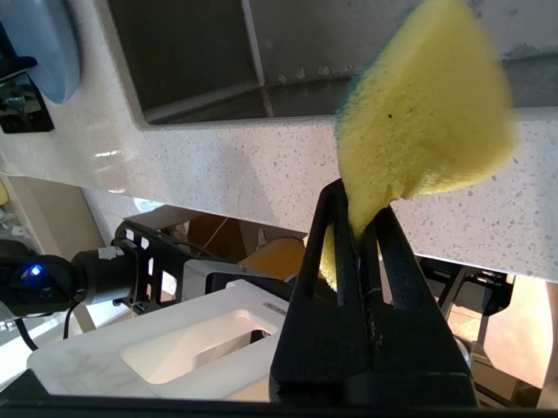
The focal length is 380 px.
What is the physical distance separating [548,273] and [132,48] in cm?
49.5

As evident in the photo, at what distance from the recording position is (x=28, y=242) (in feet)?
4.08

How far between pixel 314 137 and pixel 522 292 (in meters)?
0.83

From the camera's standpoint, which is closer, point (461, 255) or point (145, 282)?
point (461, 255)

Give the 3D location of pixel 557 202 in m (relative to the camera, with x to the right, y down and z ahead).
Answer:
(0.153, -0.003, 0.192)

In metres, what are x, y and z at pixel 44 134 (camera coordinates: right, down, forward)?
(-0.438, -0.139, 0.752)

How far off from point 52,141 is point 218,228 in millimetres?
1143

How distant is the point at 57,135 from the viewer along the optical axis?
0.70 meters

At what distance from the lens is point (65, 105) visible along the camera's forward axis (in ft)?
2.04

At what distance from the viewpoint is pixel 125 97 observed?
484 mm

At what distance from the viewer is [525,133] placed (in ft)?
0.63

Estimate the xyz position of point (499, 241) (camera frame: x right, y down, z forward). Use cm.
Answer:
(13.7, 2.0, 22.2)

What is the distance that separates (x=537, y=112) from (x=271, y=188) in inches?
8.75

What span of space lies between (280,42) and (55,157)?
0.48 meters

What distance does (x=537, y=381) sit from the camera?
0.90 meters

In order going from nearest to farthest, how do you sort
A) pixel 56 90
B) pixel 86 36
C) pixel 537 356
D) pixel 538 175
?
pixel 538 175
pixel 86 36
pixel 56 90
pixel 537 356

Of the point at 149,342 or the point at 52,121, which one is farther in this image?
the point at 52,121

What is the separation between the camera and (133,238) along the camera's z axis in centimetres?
67.1

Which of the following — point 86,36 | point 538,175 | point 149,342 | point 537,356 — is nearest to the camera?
point 538,175

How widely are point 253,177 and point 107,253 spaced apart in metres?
0.37

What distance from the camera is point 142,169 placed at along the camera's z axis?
1.707ft

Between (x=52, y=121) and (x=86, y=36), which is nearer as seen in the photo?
(x=86, y=36)

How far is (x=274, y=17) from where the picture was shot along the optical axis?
0.56 m
